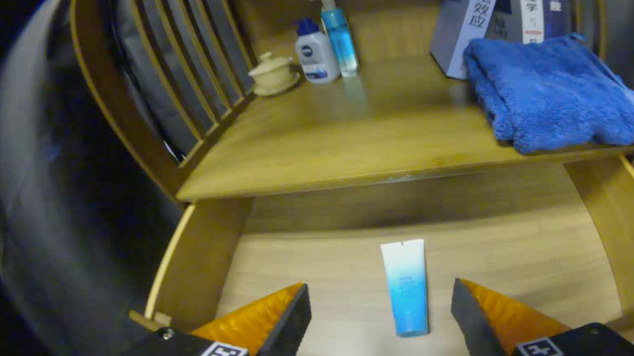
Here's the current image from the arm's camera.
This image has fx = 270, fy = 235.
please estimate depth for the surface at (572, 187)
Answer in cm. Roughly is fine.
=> About 23 centimeters.
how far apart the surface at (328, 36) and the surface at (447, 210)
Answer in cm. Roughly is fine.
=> About 36 centimeters.
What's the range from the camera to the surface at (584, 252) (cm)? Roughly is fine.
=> About 17 centimeters.
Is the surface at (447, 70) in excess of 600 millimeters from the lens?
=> No.
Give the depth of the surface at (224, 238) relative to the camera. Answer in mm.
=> About 332 millimeters.
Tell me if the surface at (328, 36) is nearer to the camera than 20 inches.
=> Yes.
